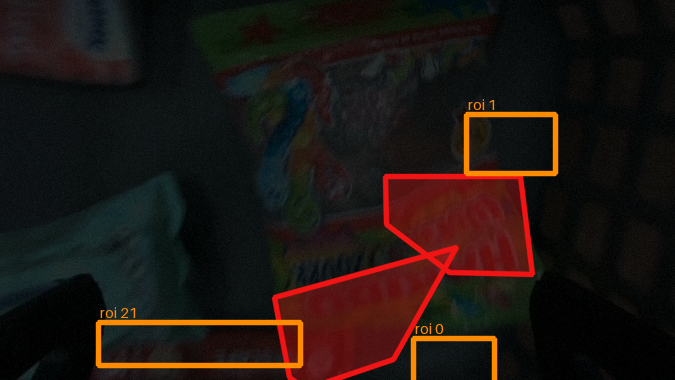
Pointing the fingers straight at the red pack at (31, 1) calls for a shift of 11.1 cm left and 5.3 cm up.
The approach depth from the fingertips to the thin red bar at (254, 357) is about 6.9 cm.
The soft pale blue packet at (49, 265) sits 14.6 cm from the gripper's fingertips.
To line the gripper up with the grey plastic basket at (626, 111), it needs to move 12.7 cm right.
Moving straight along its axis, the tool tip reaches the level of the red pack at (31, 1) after 9.7 cm.
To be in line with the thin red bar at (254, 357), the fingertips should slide 3.2 cm left.
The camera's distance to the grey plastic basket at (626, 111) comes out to 17.0 cm.
